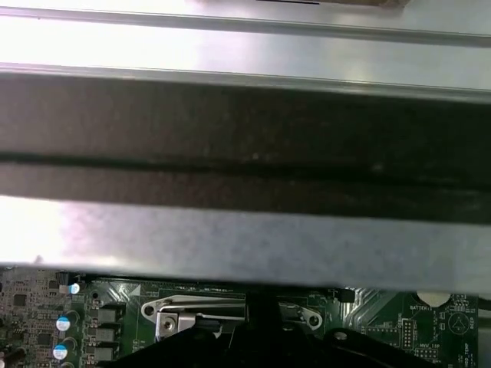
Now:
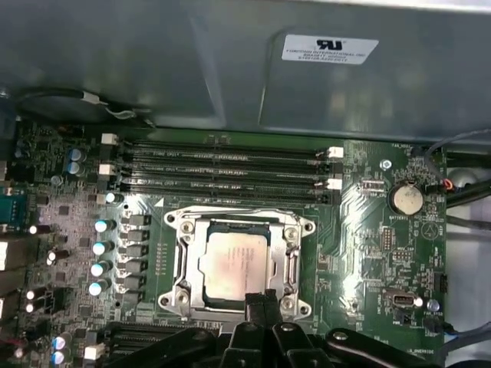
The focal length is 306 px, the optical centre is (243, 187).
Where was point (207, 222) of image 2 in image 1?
[192, 318]
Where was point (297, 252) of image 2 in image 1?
hidden
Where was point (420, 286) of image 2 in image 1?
out of view
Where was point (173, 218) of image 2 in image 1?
[151, 310]
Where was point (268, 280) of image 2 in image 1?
out of view
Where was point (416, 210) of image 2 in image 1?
[442, 302]
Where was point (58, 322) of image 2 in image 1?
out of view
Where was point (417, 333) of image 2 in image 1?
out of view
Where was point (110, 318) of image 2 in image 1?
out of view
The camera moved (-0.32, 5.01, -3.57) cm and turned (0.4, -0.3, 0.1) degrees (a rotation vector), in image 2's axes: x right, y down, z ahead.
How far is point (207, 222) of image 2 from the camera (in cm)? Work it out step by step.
Same point in image 1: (192, 318)
Lens distortion: small
Without the rotation = (192, 318) rotated by (-0.4, 0.3, -0.1) degrees = (194, 321)
Disparity in y = 321 − 222 = 99 px
Pixels from centre = 321 − 187 = 134 px
Depth = (focal length × move down − pixels from centre × move ahead) ÷ disparity = (306 × 5.01 − 134 × (-3.57)) ÷ 99 = (1533.06 − (-478.38)) ÷ 99 = 2011.44 ÷ 99 = 20.3 cm
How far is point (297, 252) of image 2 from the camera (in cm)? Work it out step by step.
Same point in image 1: hidden, so can't triangulate
Depth by eye ≈ 20.1 cm
